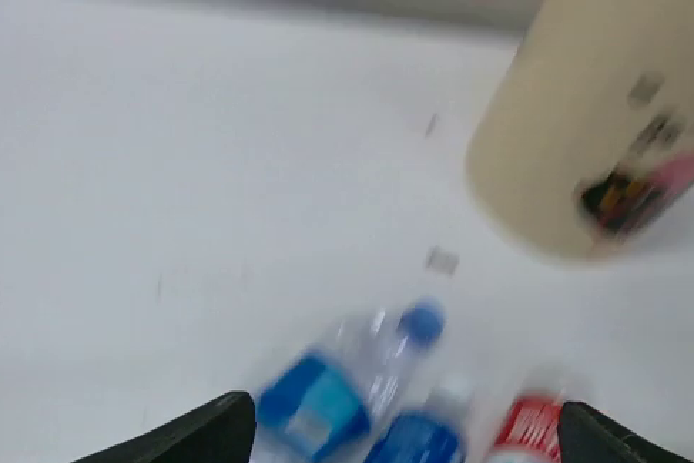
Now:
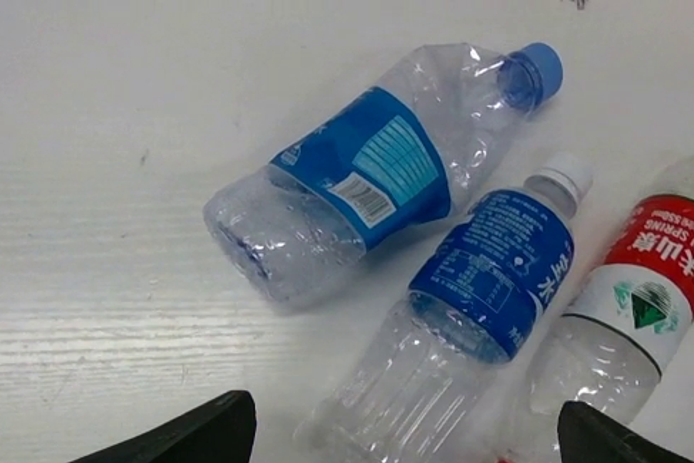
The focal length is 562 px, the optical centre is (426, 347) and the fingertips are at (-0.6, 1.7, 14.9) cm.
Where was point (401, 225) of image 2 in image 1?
[336, 445]
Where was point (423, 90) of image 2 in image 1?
[345, 347]
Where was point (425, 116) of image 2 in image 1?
[347, 364]
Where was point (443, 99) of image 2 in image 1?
[360, 351]
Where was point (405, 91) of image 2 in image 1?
[332, 349]
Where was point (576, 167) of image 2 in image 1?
[461, 385]
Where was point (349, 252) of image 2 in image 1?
out of view
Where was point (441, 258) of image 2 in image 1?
out of view
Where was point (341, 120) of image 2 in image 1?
[288, 376]
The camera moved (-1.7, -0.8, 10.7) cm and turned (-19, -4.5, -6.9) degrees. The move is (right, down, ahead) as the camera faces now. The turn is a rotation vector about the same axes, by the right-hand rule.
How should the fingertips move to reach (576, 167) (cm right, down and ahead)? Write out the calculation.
In image 1: (461, 385)
Lens distortion: small
Corrected for the turn = (461, 385) rotated by (19, 4.5, 6.9) degrees = (514, 202)
Disparity in x = 514 - 576 = -62 px
Pixels from centre = 514 - 426 = 88 px
Depth = (focal length · move right - pixels from centre · move ahead) / disparity = (562 · (-1.7) - 88 · 10.7) / (-62) = (-955.4 - 941.6) / (-62) = -1897 / (-62) = 30.6 cm
Right of the camera = (x - centre x) · depth / focal length = (576 - 426) · 30.6 / 562 = 8.2 cm
Down from the camera = (y - centre y) · depth / focal length = (167 - 347) · 30.6 / 562 = -9.8 cm
From the fingertips = (right, down, depth) - fingertips = (8.2, -9.8, 30.6) - (-0.6, 1.7, 14.9) = (8.8, -11.5, 15.7) cm
Between the fingers? no
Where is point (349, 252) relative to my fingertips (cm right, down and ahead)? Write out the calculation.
In image 1: out of view, so can't triangulate
Estimated depth ≈ 24.4 cm
Right of the camera = (x - centre x) · depth / focal length = (349 - 426) · 24.4 / 562 = -3.3 cm
Down from the camera = (y - centre y) · depth / focal length = (252 - 347) · 24.4 / 562 = -4.1 cm
From the fingertips = (right, down, depth) - fingertips = (-3.3, -4.1, 24.4) - (-0.6, 1.7, 14.9) = (-2.7, -5.8, 9.5) cm
Between the fingers? no
